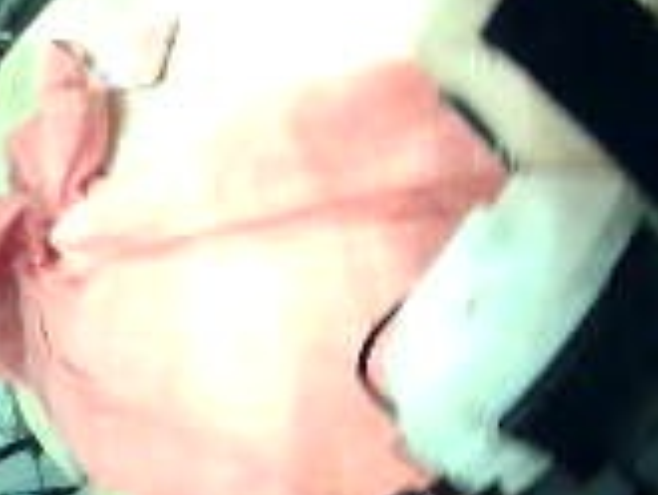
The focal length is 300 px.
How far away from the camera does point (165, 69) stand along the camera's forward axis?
0.427 ft

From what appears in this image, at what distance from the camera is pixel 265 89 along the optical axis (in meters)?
0.111

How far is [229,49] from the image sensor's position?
0.378 ft

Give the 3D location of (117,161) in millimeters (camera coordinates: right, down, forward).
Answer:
(-124, -48, 149)

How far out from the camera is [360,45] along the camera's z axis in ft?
0.319

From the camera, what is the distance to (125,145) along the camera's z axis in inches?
5.72

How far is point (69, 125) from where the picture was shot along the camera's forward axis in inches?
5.60

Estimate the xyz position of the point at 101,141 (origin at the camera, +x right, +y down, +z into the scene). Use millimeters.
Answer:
(-142, -64, 153)

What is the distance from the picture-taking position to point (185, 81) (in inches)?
4.93

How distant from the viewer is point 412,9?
89mm

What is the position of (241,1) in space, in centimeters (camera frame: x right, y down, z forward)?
(-4.2, -11.3, 11.0)

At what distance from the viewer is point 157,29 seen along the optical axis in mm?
129
